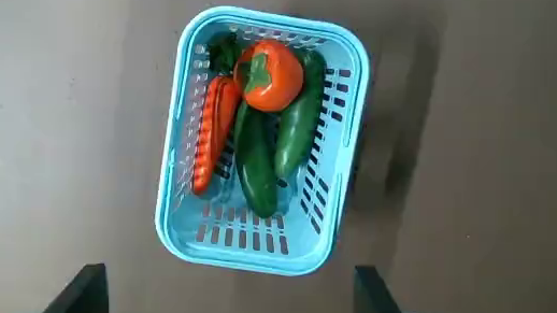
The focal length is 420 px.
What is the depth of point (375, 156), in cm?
60.1
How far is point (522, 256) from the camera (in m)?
0.633
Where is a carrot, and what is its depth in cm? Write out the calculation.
Location: (223, 100)
Edges: (199, 193), (228, 77)
Size in the image = √((228 − 199)² + (193 − 77)²) = 120 px
Real size ≈ 16.8 cm
Depth = focal length × real size / size in the image = 420 × 16.8 / 120 = 58.8 cm
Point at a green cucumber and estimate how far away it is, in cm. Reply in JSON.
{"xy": [296, 126], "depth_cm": 55.2}
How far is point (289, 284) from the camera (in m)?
0.628
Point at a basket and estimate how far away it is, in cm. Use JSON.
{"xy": [210, 228], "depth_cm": 51.5}
